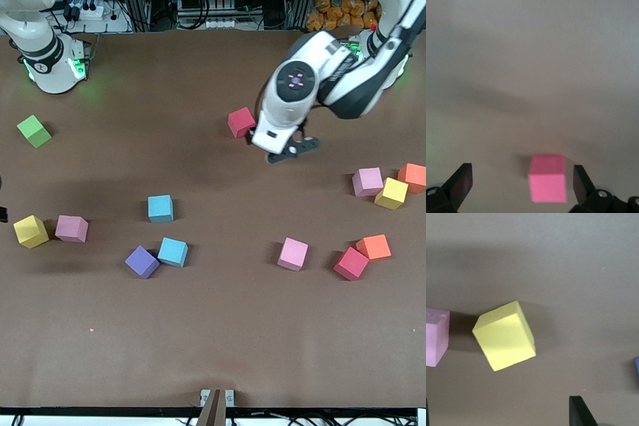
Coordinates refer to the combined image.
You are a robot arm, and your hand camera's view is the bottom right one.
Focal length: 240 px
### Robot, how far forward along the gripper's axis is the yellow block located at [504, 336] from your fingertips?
Around 130 millimetres to go.

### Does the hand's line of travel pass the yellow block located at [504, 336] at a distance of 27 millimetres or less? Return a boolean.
True

